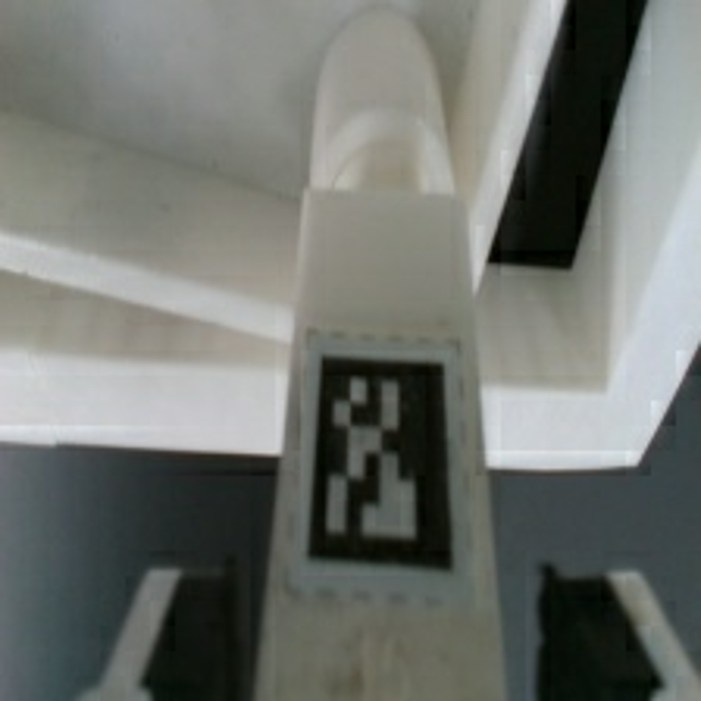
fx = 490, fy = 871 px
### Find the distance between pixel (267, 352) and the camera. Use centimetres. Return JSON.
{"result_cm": 13.1}

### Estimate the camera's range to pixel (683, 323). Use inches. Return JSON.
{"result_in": 5.0}

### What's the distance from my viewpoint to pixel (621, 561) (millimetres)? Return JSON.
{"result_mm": 228}

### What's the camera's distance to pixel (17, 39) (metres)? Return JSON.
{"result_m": 0.120}

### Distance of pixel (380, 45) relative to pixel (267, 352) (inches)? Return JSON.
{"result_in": 2.1}

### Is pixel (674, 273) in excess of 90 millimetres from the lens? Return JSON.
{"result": true}

